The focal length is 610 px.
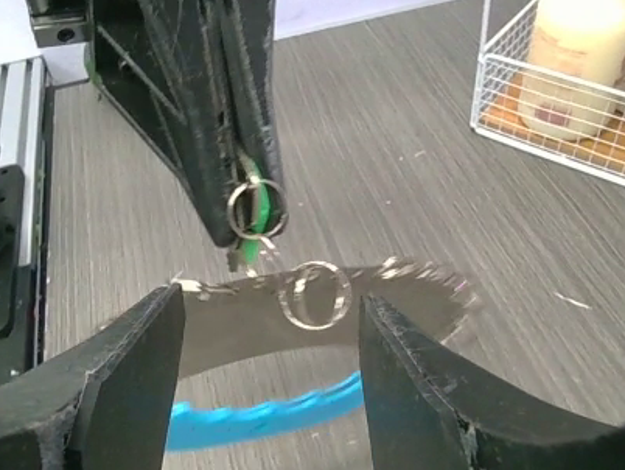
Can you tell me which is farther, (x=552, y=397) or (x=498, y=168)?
(x=498, y=168)

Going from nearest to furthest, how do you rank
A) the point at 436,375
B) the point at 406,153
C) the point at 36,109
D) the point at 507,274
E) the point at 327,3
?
1. the point at 436,375
2. the point at 507,274
3. the point at 406,153
4. the point at 36,109
5. the point at 327,3

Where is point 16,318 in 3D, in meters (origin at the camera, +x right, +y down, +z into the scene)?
(-0.226, 0.064, 0.452)

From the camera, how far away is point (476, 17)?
696mm

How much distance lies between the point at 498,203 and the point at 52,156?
42.2 cm

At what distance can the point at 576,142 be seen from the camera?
1.699ft

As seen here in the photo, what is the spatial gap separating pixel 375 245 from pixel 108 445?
0.403 m

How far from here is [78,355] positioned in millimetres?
98

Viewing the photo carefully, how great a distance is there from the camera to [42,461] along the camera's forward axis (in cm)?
6.2

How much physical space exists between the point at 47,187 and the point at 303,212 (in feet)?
0.816

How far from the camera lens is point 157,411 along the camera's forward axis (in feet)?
0.393

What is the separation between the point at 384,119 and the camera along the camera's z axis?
1.921ft

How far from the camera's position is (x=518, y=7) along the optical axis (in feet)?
2.315

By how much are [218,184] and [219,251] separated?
12.43 inches

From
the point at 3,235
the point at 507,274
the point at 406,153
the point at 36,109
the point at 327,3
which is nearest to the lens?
the point at 507,274

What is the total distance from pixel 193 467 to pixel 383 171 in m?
0.290

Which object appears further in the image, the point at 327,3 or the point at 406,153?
the point at 327,3

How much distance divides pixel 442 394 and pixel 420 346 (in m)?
0.022

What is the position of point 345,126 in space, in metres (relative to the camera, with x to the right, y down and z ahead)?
(0.031, -0.103, 0.581)

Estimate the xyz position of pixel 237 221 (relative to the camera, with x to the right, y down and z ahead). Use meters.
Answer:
(-0.023, -0.004, 0.182)

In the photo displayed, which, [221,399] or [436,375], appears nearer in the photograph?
[436,375]

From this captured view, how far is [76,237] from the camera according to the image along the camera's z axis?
20.06 inches

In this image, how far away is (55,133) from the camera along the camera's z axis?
61.1 cm
